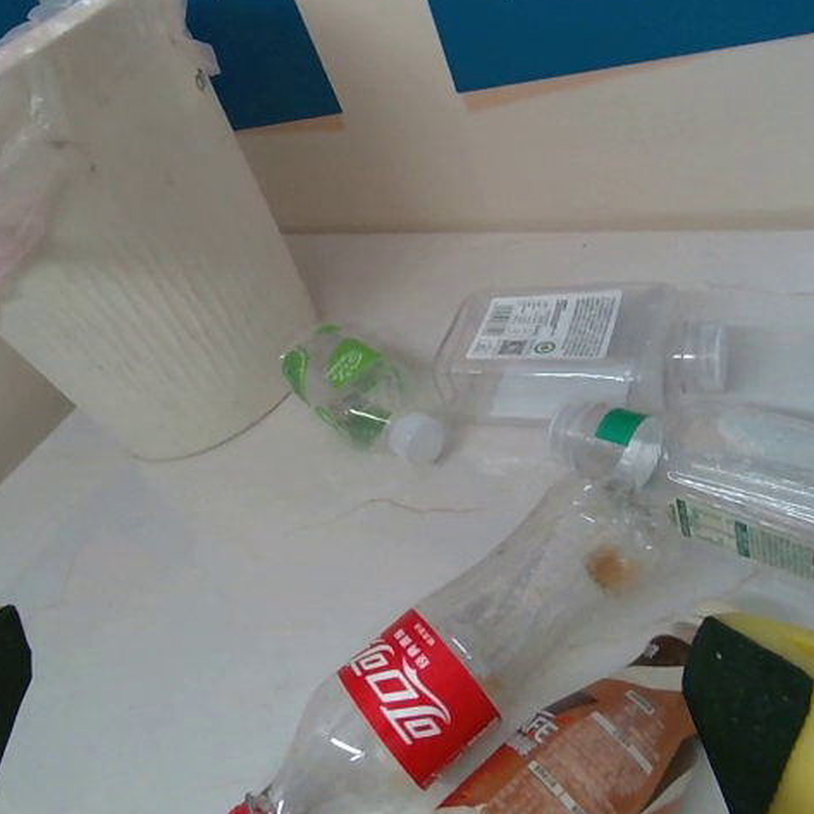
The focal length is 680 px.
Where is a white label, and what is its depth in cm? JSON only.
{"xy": [539, 324], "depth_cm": 41.9}
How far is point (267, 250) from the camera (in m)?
0.525
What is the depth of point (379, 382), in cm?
44.5
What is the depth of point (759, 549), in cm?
29.2
